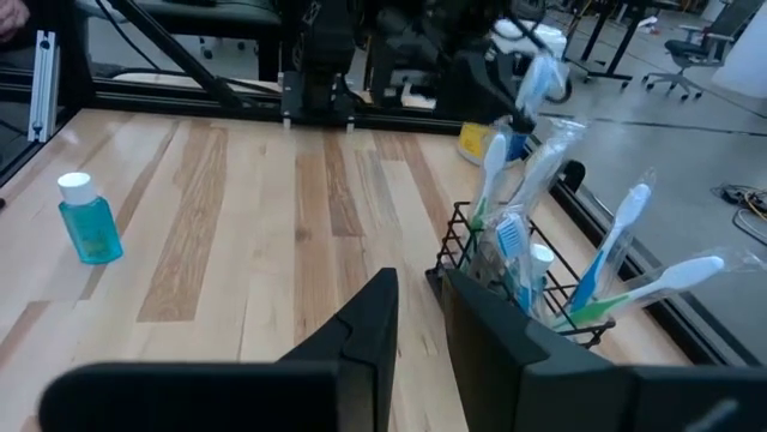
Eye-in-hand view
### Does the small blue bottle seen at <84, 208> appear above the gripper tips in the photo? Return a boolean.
true

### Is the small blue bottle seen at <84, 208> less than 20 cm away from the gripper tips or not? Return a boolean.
false

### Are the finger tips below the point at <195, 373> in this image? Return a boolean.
false

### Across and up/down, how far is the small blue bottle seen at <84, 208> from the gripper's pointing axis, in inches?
10.7 in left, then 2.1 in down

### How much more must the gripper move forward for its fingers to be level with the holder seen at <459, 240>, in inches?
approx. 9.7 in

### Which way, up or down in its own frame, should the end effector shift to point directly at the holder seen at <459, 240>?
down

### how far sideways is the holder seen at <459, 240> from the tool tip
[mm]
62 mm right

